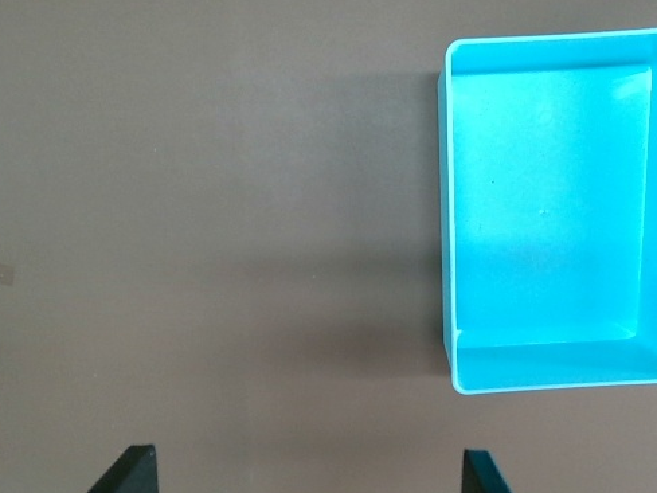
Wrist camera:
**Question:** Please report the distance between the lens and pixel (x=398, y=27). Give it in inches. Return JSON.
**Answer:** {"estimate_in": 21.2}

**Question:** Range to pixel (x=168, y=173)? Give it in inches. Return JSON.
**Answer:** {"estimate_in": 22.4}

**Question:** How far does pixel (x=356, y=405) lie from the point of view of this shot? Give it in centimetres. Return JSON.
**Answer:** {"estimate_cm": 59.9}

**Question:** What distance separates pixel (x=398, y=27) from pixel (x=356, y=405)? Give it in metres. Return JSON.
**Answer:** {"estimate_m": 0.415}

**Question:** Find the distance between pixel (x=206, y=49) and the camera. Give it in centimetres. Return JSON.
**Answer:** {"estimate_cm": 54.9}

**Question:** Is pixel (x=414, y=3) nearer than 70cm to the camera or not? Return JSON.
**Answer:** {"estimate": true}

